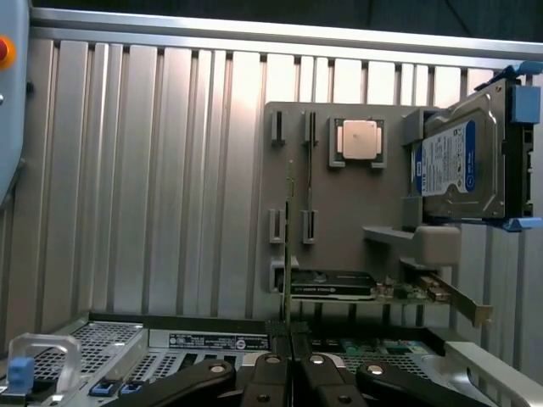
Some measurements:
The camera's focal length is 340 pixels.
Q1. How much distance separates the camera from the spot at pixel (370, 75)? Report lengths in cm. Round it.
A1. About 39 centimeters.

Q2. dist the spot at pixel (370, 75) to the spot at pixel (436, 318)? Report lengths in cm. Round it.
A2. About 30 centimeters.

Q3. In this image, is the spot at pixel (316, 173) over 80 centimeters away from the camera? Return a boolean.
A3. False

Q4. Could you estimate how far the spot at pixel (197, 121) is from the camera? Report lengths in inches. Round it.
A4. About 15 inches.

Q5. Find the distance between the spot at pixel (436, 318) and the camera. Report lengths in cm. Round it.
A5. About 39 centimeters.

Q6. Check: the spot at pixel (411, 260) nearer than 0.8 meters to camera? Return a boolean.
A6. True

